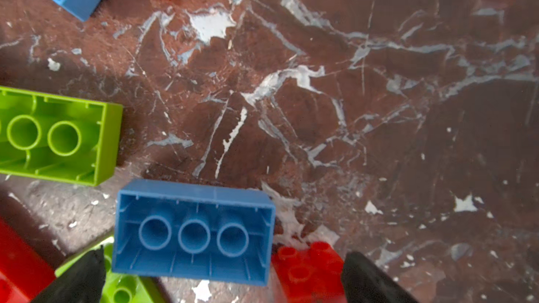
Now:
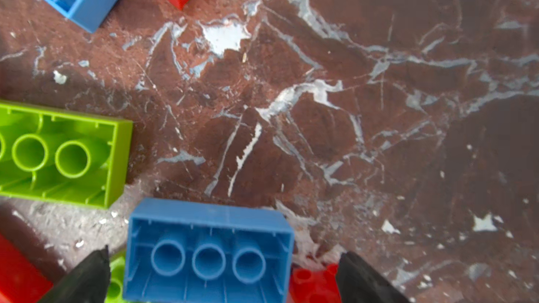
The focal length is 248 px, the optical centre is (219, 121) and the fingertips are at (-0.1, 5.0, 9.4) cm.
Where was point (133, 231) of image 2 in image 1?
[122, 206]
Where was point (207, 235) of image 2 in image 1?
[193, 212]
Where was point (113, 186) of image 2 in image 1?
[102, 163]
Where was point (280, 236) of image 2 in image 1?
[262, 211]
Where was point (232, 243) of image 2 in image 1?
[218, 220]
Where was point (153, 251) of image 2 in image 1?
[141, 226]
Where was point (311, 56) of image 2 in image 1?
[294, 43]
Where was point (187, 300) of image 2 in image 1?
[173, 273]
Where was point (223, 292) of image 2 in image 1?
[209, 267]
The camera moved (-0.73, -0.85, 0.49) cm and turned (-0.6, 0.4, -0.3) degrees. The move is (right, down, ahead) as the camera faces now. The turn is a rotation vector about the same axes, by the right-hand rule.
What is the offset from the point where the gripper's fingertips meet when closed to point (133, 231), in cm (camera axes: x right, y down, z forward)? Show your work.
Match in image 1: (122, 206)
Lens distortion: small
Corrected for the turn = (122, 206) rotated by (0.6, -0.4, 0.3) degrees = (120, 203)
Parallax in y = 203 - 231 = -28 px
Pixels from centre = 203 - 121 = 82 px
Depth = (focal length × move down - pixels from centre × move ahead) / parallax = (248 × (-0.85) - 82 × 0.49) / (-28) = (-210.8 - 40.18) / (-28) = -250.98 / (-28) = 9.0 cm
Right of the camera ≈ -3.1 cm
Down from the camera ≈ 3.7 cm
Offset = (right, down, depth) - fingertips = (-3.1, 3.7, 9.0) - (-0.1, 5.0, 9.4) = (-3.0, -1.3, -0.4) cm
Would the fingertips close on that exact spot? maybe
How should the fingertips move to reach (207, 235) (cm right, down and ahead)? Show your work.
Match in image 1: (193, 212)
Lens distortion: small
Corrected for the turn = (193, 212) rotated by (0.6, -0.4, 0.3) degrees = (191, 209)
Parallax in y = 209 - 235 = -26 px
Pixels from centre = 209 - 121 = 88 px
Depth = (focal length × move down - pixels from centre × move ahead) / parallax = (248 × (-0.85) - 88 × 0.49) / (-26) = (-210.8 - 43.12) / (-26) = -253.92 / (-26) = 9.8 cm
Right of the camera ≈ -0.5 cm
Down from the camera ≈ 4.2 cm
Offset = (right, down, depth) - fingertips = (-0.5, 4.2, 9.8) - (-0.1, 5.0, 9.4) = (-0.4, -0.8, 0.4) cm
Would the fingertips close on that exact spot? maybe
